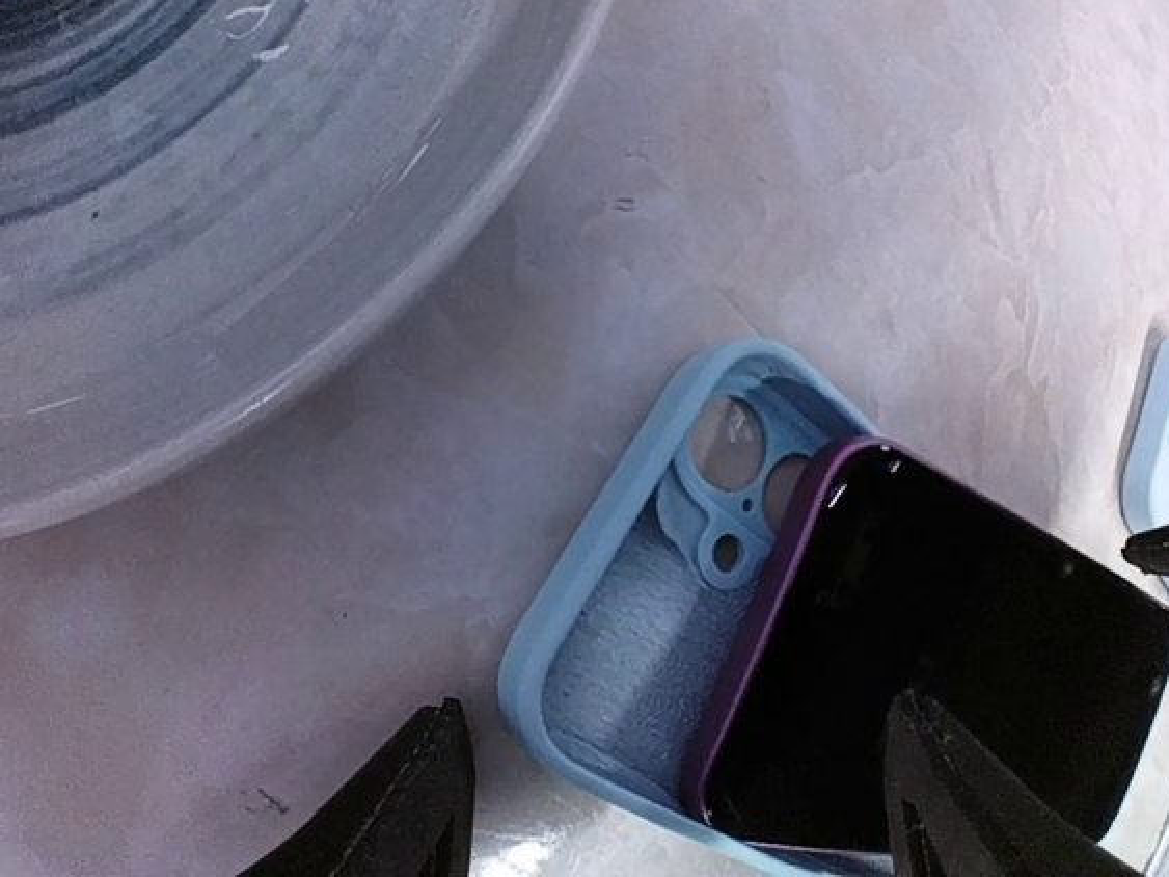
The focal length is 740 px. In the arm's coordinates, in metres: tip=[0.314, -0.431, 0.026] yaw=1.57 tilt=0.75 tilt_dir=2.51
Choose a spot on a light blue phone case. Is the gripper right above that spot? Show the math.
Light blue phone case: at (619, 643)
Spot straight below the gripper: (631, 715)
Offset right in the picture ≈ -0.002 m
Offset up in the picture ≈ 0.012 m
Picture right, in the arm's axes = (cos(yaw), sin(yaw)) = (cos(1.57), sin(1.57)) = (0.001, 1.000)
Picture up, in the arm's axes = (-sin(yaw), cos(yaw)) = (-1.000, 0.001)
Move = offset right × picture right + offset up × picture up = -0.002 × (0.001, 1.000) + 0.012 × (-1.000, 0.001) = (-0.012, -0.002) m
New position = tip + move = (0.314, -0.431) + (-0.012, -0.002) = (0.302, -0.433) m
Distance to move = √((-0.012)² + (-0.002)²) = 0.012 m
Lined up (within 0.02 m)? 0.012 < 0.02, so yes
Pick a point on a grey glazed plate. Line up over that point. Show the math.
Grey glazed plate: at (279, 88)
Spot straight below the gripper: (631, 715)
Offset right in the picture ≈ -0.056 m
Offset up in the picture ≈ 0.089 m
Picture right, in the arm's axes = (cos(yaw), sin(yaw)) = (cos(1.57), sin(1.57)) = (0.001, 1.000)
Picture up, in the arm's axes = (-sin(yaw), cos(yaw)) = (-1.000, 0.001)
Move = offset right × picture right + offset up × picture up = -0.056 × (0.001, 1.000) + 0.089 × (-1.000, 0.001) = (-0.089, -0.056) m
New position = tip + move = (0.314, -0.431) + (-0.089, -0.056) = (0.225, -0.487) m
Distance to move = √((-0.089)² + (-0.056)²) = 0.105 m
Lined up before moving (within 0.02 m)? 0.105 ≥ 0.02, so no
